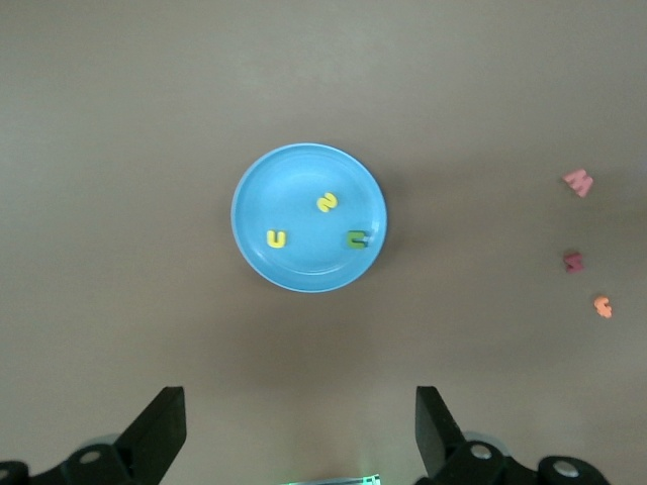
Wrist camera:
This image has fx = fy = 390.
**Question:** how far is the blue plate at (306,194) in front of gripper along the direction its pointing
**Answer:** Around 35.5 cm to go.

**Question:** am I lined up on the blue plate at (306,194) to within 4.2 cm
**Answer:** No.

